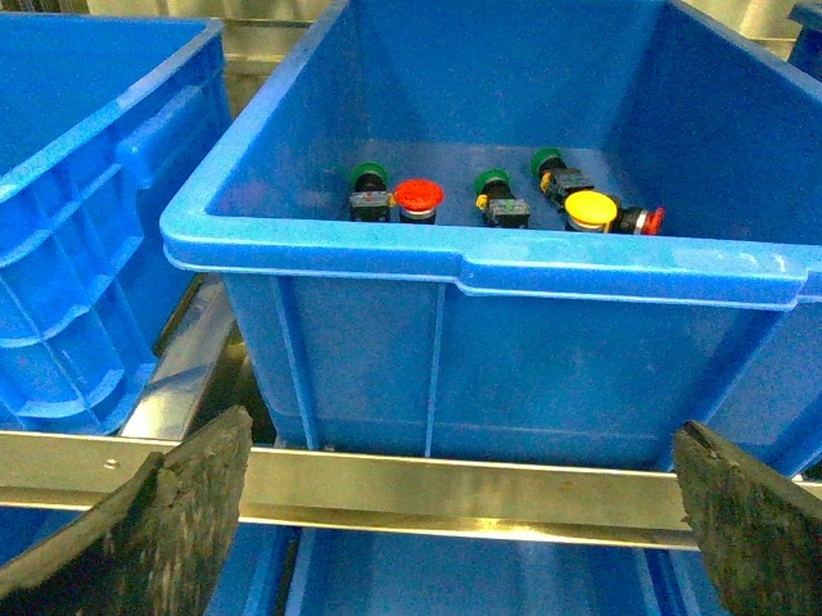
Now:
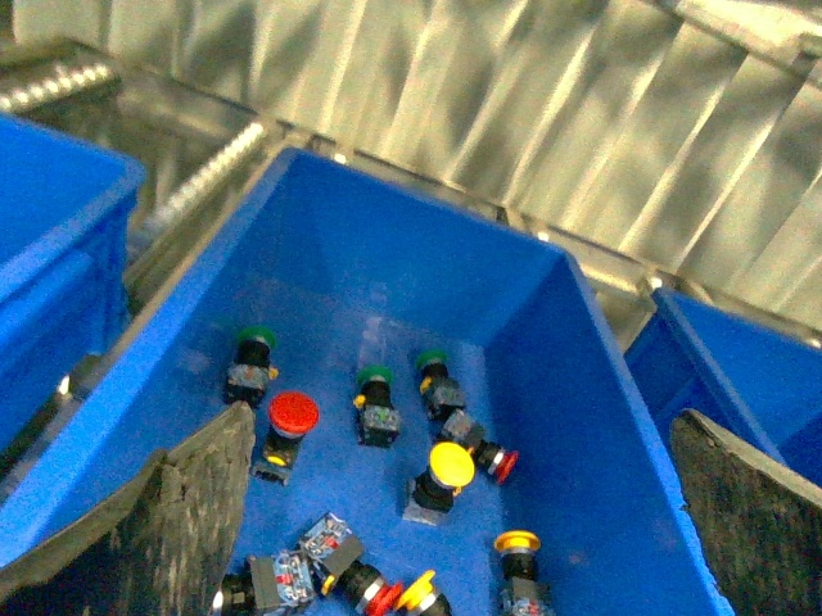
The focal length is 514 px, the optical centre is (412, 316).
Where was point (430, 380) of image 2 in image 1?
[550, 174]
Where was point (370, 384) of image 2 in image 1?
[489, 185]
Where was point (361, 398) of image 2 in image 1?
[483, 198]
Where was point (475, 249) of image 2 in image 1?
[563, 32]
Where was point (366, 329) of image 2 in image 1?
[473, 158]
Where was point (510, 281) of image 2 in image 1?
[611, 56]
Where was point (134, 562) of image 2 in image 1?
on the gripper
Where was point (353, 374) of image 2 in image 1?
[471, 193]
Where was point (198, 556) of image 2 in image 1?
on the gripper
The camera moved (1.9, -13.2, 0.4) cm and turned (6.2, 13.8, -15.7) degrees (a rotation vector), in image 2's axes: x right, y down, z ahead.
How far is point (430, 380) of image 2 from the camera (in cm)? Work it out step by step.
Same point in image 1: (550, 174)
Lens distortion: small
With the camera's turn undone = (550, 174) rotated by (-6.2, -13.8, 15.7) degrees = (447, 260)
Disparity in y = 260 - 380 = -120 px
Pixels from centre = 260 - 316 = -56 px
Depth = (focal length × move down - pixels from centre × move ahead) / disparity = (514 × (-13.2) - (-56) × 0.4) / (-120) = (-6784.8 - (-22.4)) / (-120) = -6762.4 / (-120) = 56.4 cm
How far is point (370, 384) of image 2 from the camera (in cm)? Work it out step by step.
Same point in image 1: (489, 185)
Lens distortion: small
With the camera's turn undone = (489, 185) rotated by (-6.2, -13.8, 15.7) degrees = (390, 252)
Disparity in y = 252 - 384 = -132 px
Pixels from centre = 252 - 316 = -64 px
Depth = (focal length × move down - pixels from centre × move ahead) / disparity = (514 × (-13.2) - (-64) × 0.4) / (-132) = (-6784.8 - (-25.6)) / (-132) = -6759.2 / (-132) = 51.2 cm
